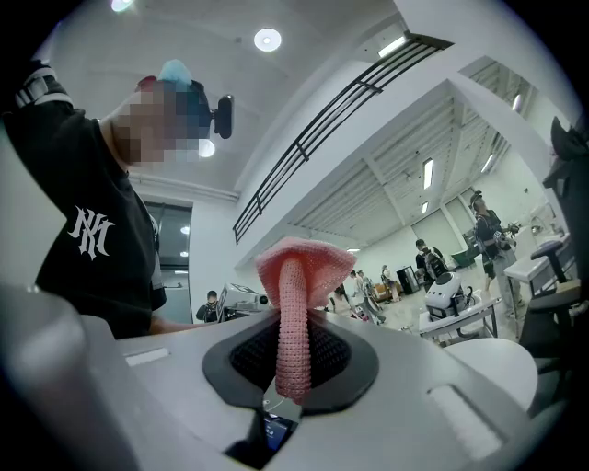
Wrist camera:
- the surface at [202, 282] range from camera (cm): 306
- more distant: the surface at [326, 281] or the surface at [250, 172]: surface at [250, 172]
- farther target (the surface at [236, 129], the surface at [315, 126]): surface at [236, 129]
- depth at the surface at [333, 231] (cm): 406
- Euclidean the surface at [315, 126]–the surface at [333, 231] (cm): 279
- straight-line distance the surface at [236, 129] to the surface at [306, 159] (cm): 232
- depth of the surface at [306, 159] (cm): 216
